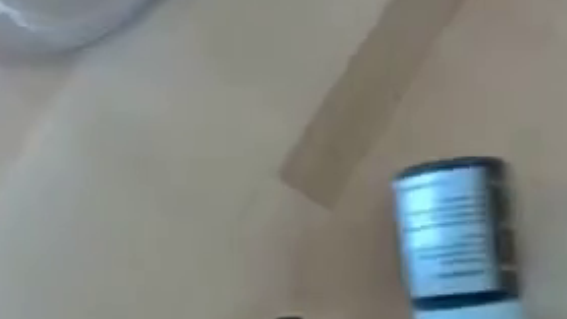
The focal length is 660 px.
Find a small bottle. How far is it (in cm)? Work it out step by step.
Position in the image: (452, 192)
Endpoints: (414, 315), (519, 303)
Size in pixels = √((519 − 414)² + (315 − 303)²) = 106 px
Real size ≈ 1.7 cm
Distance from the camera = focal length × real size ÷ size in pixels = 660 × 1.7 ÷ 106 = 10.6 cm
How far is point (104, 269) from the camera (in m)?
0.122
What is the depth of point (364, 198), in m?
0.122
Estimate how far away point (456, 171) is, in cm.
11.0
